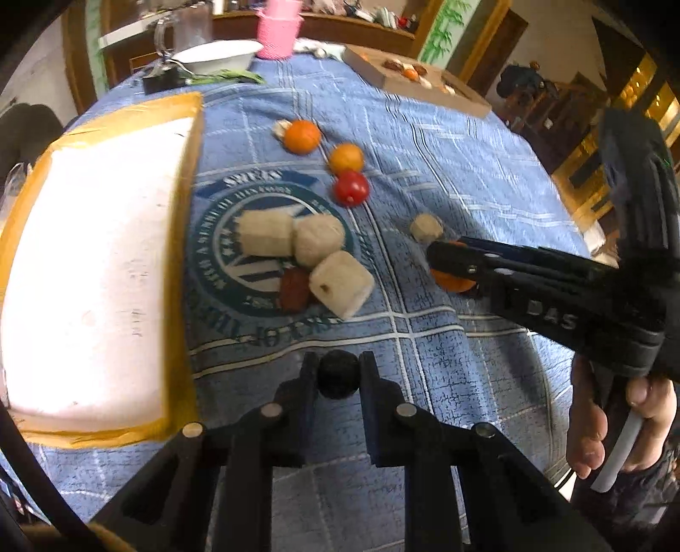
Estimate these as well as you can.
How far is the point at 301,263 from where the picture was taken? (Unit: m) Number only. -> 0.168
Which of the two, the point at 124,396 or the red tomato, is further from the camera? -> red tomato
